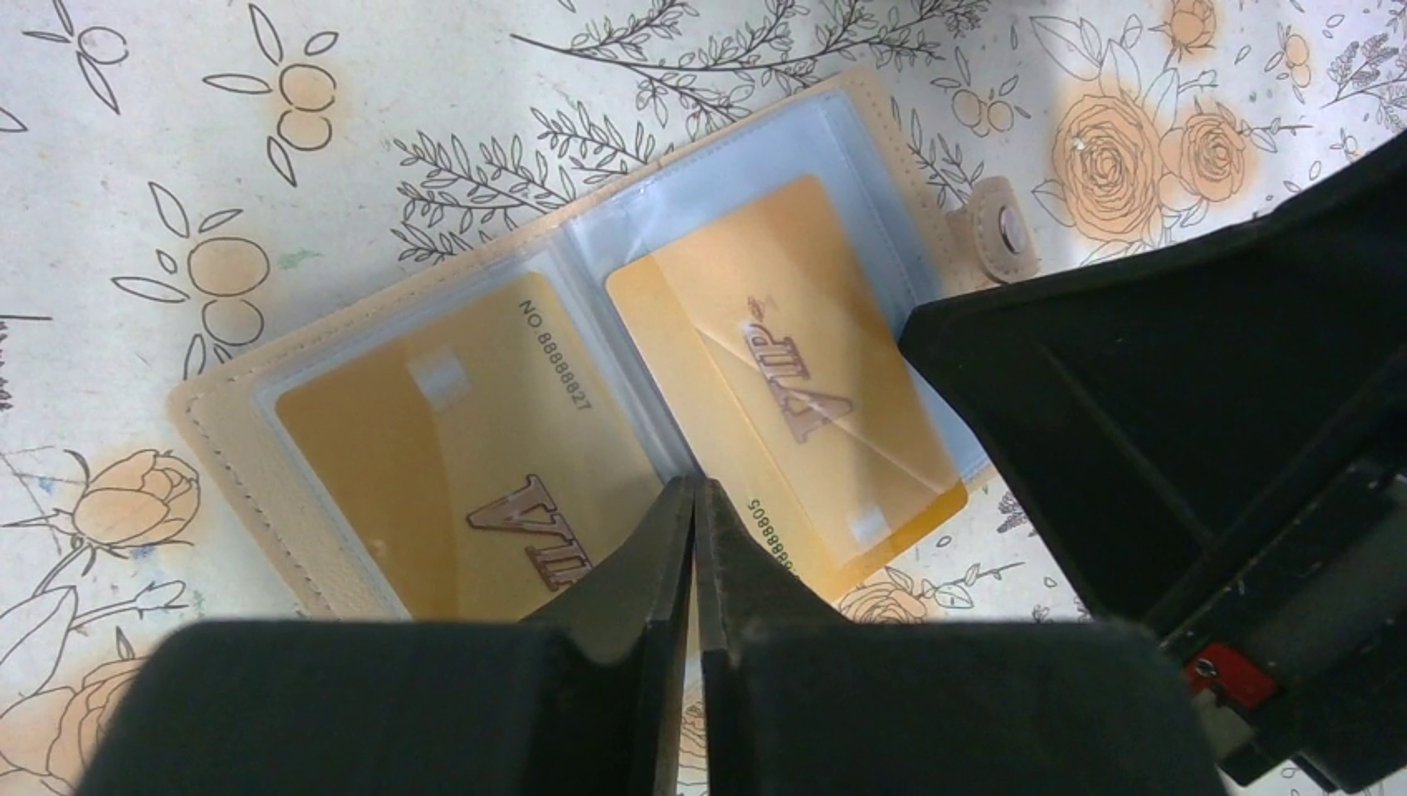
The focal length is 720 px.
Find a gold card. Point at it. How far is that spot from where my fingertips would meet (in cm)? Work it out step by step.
Where the fingertips would meet: pixel (696, 495), depth: about 14.9 cm
Gold card: pixel (462, 431), depth: about 13.4 cm
Ahead = object depth - fingertip depth = 13.4 - 14.9 = -1.5 cm
Right of the fingertips: about -4.4 cm
Down from the fingertips: about -1.4 cm
Total distance = sqrt(ahead^2 + right^2 + down^2) = sqrt((-1.5)^2 + (-4.4)^2 + (-1.4)^2) = 4.9 cm
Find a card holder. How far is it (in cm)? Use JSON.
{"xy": [437, 490], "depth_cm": 13.2}
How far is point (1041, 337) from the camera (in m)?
0.126
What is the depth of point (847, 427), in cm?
16.2
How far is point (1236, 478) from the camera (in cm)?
9.8
